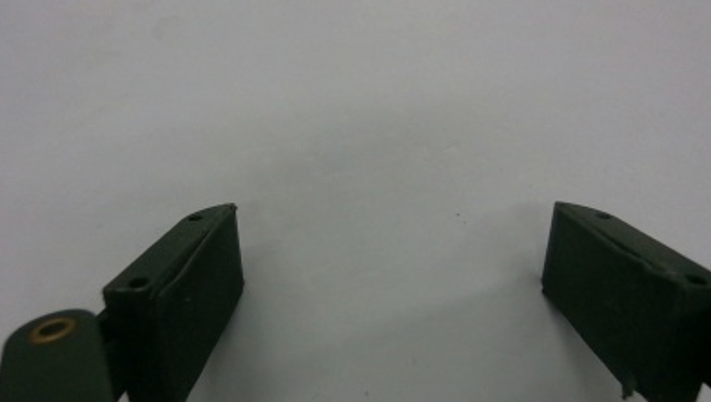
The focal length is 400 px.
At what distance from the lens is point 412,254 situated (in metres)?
0.122

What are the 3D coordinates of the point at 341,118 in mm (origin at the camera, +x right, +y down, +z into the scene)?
(-5, -31, 147)

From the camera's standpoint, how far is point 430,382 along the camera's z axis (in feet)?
0.343

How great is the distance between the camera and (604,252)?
0.232 feet

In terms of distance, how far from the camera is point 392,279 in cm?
11.8

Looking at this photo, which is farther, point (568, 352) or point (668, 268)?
point (568, 352)

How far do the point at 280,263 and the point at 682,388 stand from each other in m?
0.096

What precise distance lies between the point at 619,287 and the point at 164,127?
0.476 ft

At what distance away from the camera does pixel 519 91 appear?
0.503 feet

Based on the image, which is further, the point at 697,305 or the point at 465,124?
the point at 465,124

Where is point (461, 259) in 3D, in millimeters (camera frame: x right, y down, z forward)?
(33, 18, 121)

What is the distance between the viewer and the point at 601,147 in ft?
0.462

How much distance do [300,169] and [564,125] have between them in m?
0.100

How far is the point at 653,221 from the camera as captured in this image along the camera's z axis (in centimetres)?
12.7

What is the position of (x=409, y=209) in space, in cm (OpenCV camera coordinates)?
(1.8, 0.3, 12.9)

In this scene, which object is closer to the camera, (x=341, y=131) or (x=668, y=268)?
(x=668, y=268)

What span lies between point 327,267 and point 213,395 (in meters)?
0.045

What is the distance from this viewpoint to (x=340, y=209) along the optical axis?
0.129 m

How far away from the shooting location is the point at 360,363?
4.20 inches

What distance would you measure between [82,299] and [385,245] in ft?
0.292

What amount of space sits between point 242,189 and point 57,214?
58 millimetres
